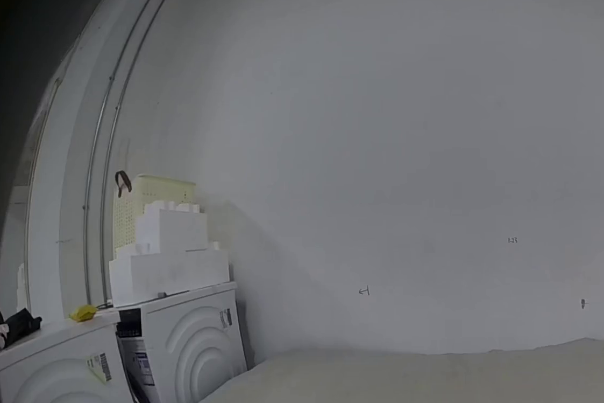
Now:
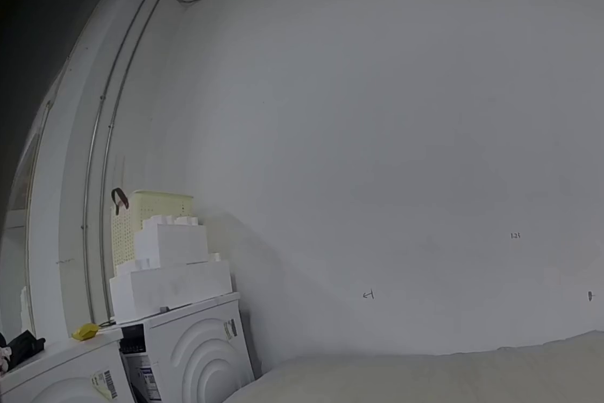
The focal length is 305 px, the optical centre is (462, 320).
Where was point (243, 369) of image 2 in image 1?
[237, 358]
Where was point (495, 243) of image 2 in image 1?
[492, 247]
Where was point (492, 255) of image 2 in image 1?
[488, 258]
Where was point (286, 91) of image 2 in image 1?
[294, 84]
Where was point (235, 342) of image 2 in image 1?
[230, 332]
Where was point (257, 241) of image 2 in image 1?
[257, 232]
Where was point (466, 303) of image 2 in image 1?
[460, 304]
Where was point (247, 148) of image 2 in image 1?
[252, 139]
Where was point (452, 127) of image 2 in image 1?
[456, 130]
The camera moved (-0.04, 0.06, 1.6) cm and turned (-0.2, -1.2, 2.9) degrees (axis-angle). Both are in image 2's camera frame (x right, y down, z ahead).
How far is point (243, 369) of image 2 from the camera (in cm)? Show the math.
Same point in image 1: (237, 358)
Lens distortion: too large to triangulate
Depth by eye ≈ 110.5 cm
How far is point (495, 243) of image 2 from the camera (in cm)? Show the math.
Same point in image 1: (492, 247)
Lens distortion: small
Without the rotation = (492, 247) rotated by (0.2, 1.2, -2.9) degrees = (495, 244)
Parallax in y = 244 − 243 = 1 px, too small to triangulate
Depth by eye ≈ 125.6 cm
